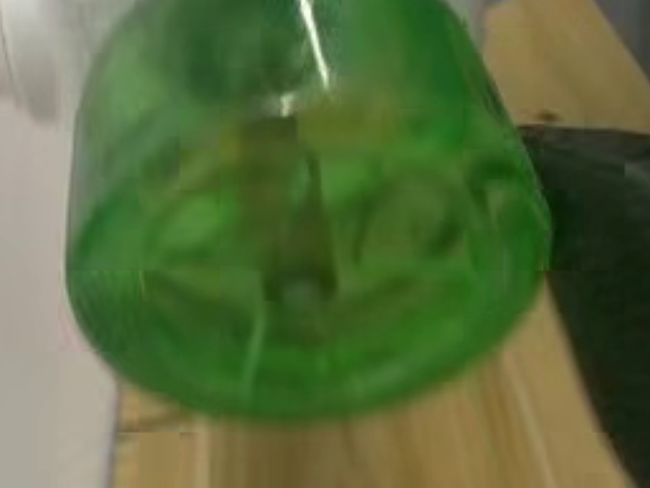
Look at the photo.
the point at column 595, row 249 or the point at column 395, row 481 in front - The point at column 595, row 249.
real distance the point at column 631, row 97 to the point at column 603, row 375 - 36.9 centimeters.
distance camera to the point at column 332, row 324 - 10.0 centimeters.
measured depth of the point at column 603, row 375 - 9.7 centimeters.
